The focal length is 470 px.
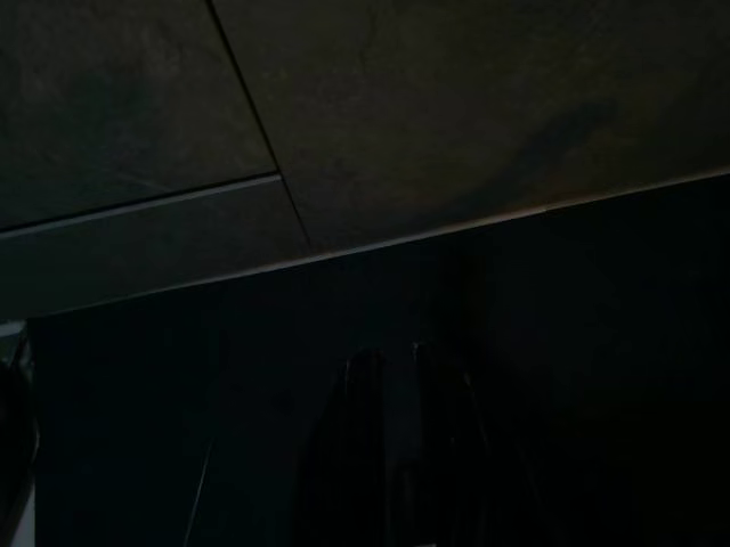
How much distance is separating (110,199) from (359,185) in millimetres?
220

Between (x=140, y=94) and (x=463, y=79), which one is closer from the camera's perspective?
(x=140, y=94)

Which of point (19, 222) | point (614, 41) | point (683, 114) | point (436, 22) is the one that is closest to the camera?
point (436, 22)

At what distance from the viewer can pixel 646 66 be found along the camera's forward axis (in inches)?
13.85

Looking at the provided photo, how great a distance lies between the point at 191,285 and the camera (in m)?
0.662

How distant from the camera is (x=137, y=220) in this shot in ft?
1.389

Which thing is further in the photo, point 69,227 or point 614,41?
point 69,227

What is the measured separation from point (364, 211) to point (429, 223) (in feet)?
0.423

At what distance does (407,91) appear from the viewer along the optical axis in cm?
32.0

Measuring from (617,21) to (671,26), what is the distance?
0.159 feet

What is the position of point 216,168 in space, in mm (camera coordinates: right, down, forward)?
(-122, -84, 364)

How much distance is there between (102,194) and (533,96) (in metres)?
0.354

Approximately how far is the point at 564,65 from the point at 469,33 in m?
0.094

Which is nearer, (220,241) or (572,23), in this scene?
(572,23)

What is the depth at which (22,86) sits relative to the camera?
0.811 ft

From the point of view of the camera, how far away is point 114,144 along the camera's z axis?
310 millimetres

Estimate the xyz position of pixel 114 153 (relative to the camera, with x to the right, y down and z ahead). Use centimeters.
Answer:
(-18.0, -8.5, 32.0)

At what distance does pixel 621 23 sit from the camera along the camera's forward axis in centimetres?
29.8

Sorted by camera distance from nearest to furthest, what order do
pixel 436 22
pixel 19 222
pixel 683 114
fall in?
pixel 436 22
pixel 19 222
pixel 683 114

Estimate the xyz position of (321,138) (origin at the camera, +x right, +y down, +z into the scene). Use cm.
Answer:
(-3.8, -10.5, 35.4)

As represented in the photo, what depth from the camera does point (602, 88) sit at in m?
0.369

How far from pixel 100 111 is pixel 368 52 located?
16.7cm

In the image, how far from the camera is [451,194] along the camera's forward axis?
0.534 m
